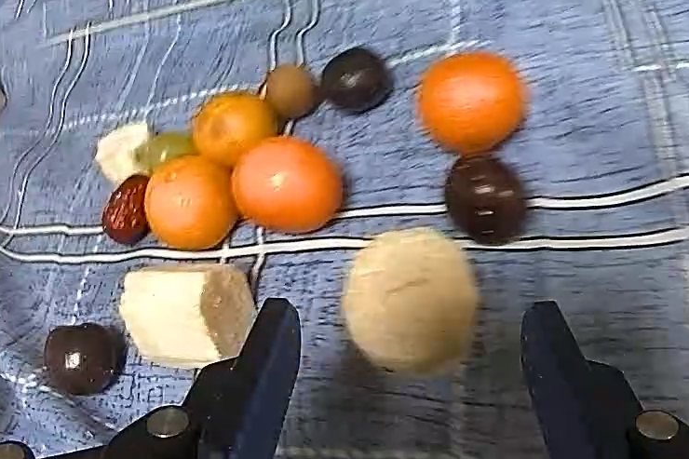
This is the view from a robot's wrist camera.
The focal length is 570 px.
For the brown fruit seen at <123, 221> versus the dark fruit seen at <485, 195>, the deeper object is the brown fruit.
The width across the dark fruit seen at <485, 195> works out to twenty-four millimetres.
